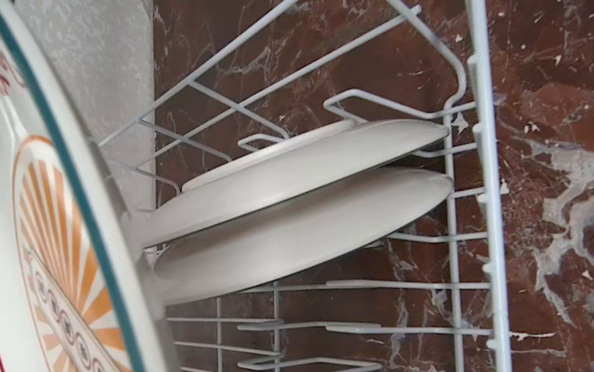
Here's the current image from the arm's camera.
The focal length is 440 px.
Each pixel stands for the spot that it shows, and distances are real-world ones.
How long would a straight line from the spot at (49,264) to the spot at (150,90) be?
58.8 centimeters
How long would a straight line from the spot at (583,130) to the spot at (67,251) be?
27.1 centimeters
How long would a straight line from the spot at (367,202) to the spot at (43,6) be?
58.3 centimeters
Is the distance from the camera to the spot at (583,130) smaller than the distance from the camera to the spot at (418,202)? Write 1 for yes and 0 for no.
0
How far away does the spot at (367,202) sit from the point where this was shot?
20.6 centimeters
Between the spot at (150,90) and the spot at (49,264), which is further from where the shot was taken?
The spot at (150,90)
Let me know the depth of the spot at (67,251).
11.8 centimeters
